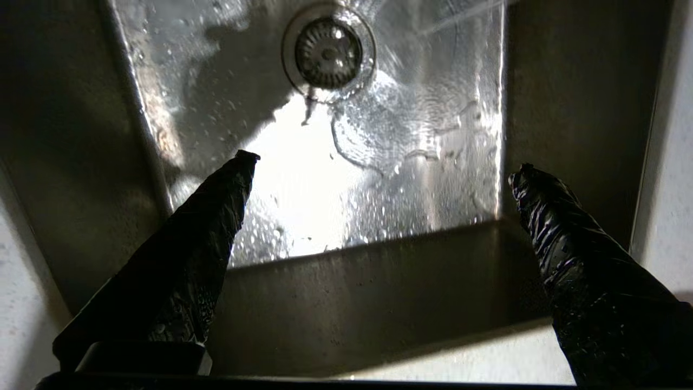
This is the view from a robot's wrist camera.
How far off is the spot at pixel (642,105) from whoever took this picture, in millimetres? 297 millimetres.
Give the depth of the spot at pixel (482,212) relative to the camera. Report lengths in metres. 0.536 metres.
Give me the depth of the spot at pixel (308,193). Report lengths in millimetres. 491 millimetres.
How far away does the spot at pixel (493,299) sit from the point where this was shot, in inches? 16.0 inches.
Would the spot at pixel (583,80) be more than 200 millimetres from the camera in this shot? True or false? True.
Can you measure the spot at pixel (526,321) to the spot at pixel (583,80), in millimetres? 247 millimetres.
